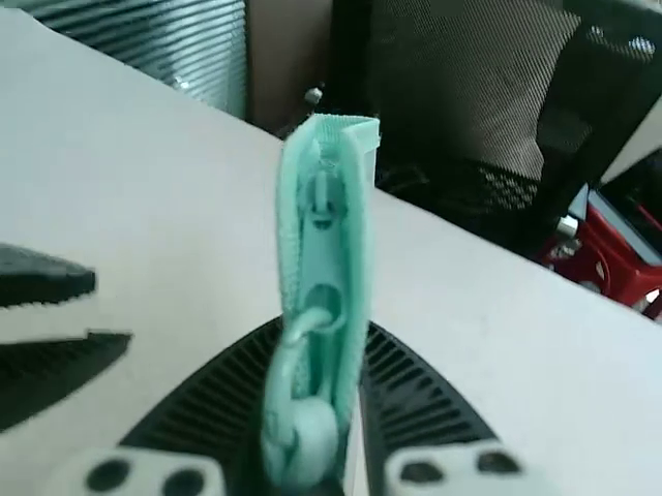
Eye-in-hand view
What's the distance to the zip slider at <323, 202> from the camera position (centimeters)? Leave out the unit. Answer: 9.5
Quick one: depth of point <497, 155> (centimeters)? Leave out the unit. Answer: 76.1
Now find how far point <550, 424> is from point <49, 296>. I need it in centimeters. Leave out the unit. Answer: 39.4
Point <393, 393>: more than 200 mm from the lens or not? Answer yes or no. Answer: No.
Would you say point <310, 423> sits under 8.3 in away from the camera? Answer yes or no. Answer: Yes.
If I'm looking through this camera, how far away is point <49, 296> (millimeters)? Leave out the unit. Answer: 176
